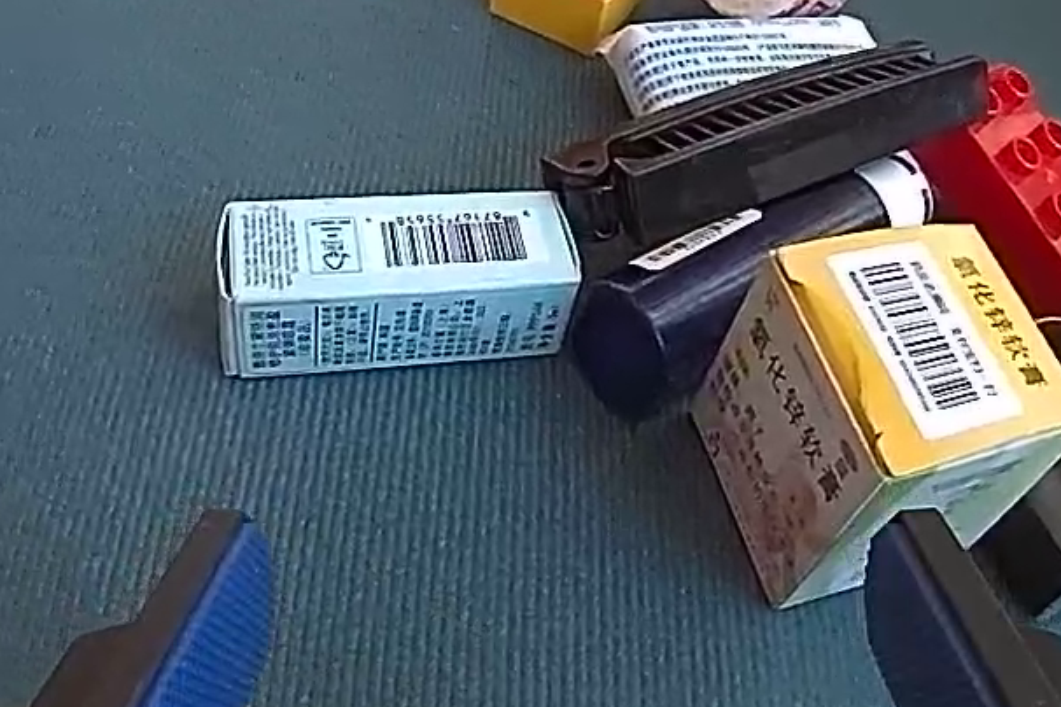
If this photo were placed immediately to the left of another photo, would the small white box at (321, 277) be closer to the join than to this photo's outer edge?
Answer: no
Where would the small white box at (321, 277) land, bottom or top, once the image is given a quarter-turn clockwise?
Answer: top
